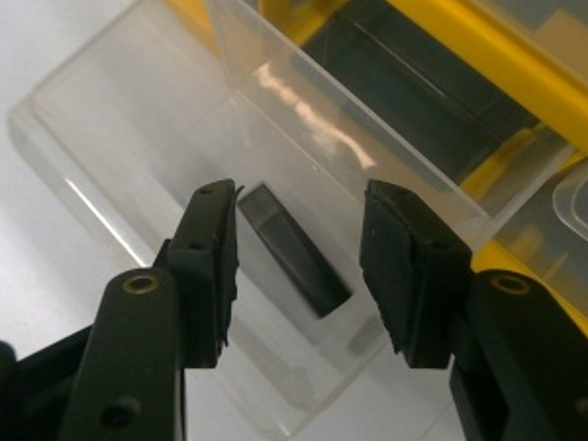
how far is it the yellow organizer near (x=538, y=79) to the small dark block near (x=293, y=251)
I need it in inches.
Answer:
about 4.2 inches
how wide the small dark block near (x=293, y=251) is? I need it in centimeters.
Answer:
about 1.7 centimeters
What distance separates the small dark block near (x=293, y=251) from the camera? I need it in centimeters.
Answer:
about 18.0 centimeters
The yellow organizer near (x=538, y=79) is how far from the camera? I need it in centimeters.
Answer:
about 10.0 centimeters
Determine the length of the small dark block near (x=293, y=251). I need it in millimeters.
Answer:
about 61 millimeters
